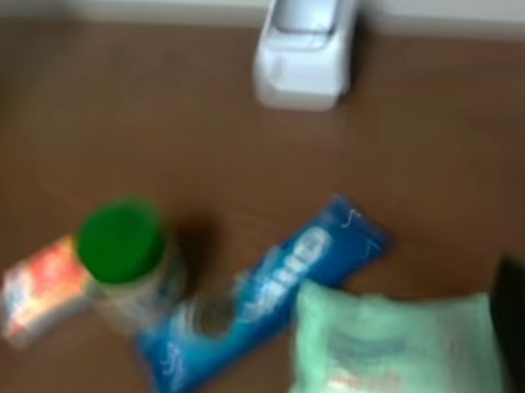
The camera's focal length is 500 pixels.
Question: Right or left? Which way must the green cap seen at (120, 234) be moved for it to appear horizontally centred in the photo?
Answer: Right.

Question: To get the green cap seen at (120, 234) onto the packet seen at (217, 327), is the required image direction down or up?
Answer: Down.

Question: If the packet were picked up and set down at the green cap seen at (120, 234), which way would it have moved across the image: left or right?
Answer: Left.

Question: Suppose the fingers open to 4 centimeters. Is the green cap seen at (120, 234) narrow enough to slip between them? Return a boolean.
Answer: False

